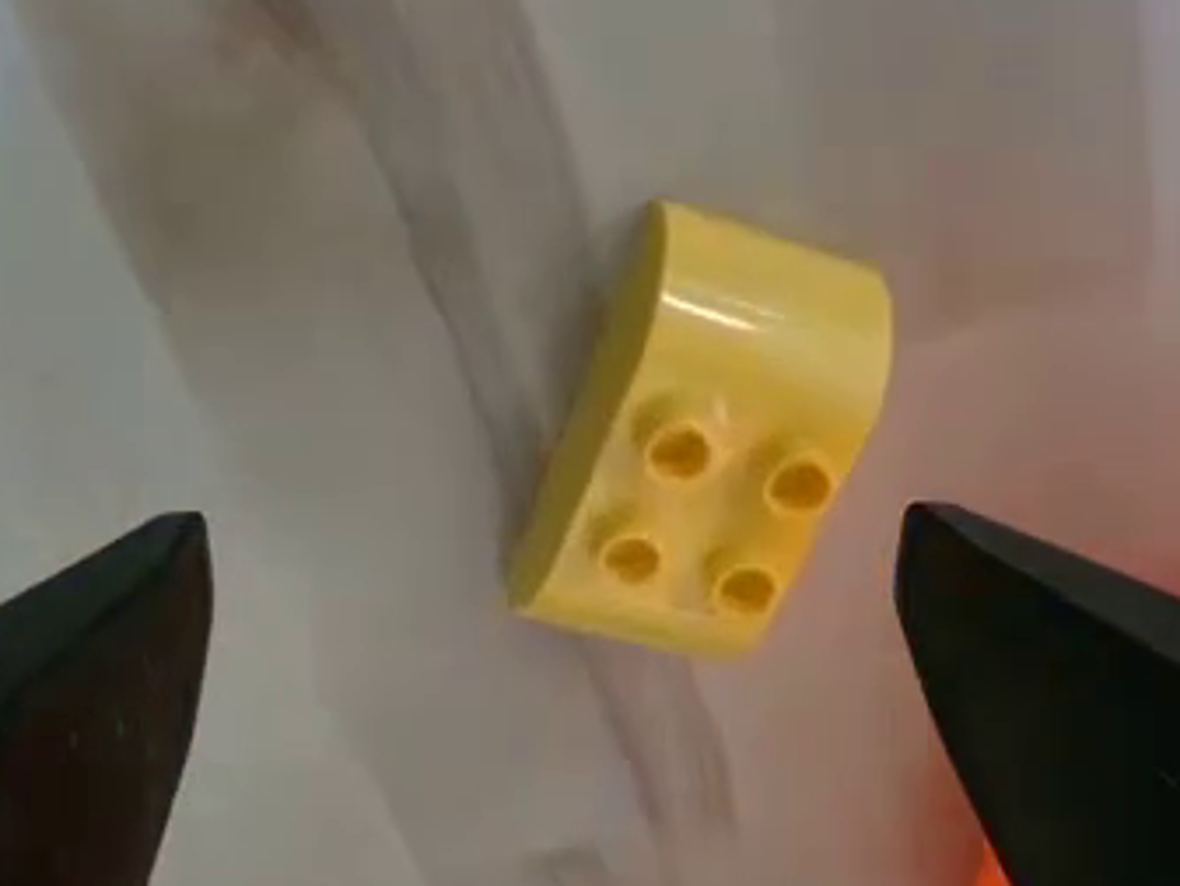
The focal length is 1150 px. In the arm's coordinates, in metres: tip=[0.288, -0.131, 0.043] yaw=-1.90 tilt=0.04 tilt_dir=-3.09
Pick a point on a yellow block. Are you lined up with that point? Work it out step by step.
Yellow block: pixel (705, 471)
Going straight down, the gripper lands at: (545, 361)
Gap right in the picture: about 0.018 m
Gap up in the picture: about -0.006 m
Picture right, in the arm's axes = (cos(yaw), sin(yaw)) = (cos(-1.90), sin(-1.90)) = (-0.323, -0.946)
Picture up, in the arm's axes = (-sin(yaw), cos(yaw)) = (0.946, -0.323)
Move = gap right * picture right + gap up * picture up = 0.018 * (-0.323, -0.946) + (-0.006) * (0.946, -0.323) = (-0.011, -0.015) m
New position = tip + move = (0.288, -0.131) + (-0.011, -0.015) = (0.277, -0.146) m
Length of the move = sqrt((-0.011)^2 + (-0.015)^2) = 0.019 m
Lined up (within 0.02 m)? 0.019 < 0.02, so yes
